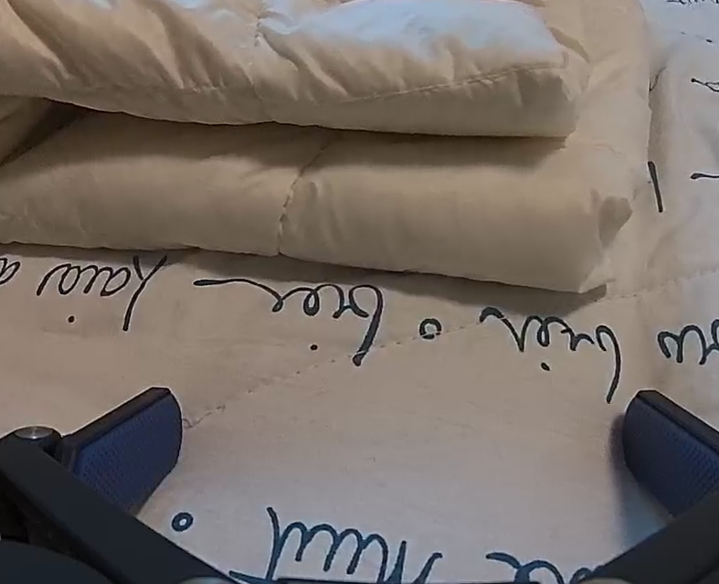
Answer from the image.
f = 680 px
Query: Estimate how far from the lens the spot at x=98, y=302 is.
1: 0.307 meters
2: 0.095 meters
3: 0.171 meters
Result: 3
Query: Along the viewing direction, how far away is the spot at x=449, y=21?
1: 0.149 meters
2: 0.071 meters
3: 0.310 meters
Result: 1
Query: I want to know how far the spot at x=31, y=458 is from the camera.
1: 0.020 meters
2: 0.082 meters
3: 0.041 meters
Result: 2
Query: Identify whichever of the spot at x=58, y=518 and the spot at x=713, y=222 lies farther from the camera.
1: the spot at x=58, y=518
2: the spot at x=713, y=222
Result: 2
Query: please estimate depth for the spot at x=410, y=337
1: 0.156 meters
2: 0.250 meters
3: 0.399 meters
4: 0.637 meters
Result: 1
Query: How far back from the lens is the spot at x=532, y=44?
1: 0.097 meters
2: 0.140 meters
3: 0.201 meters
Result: 2
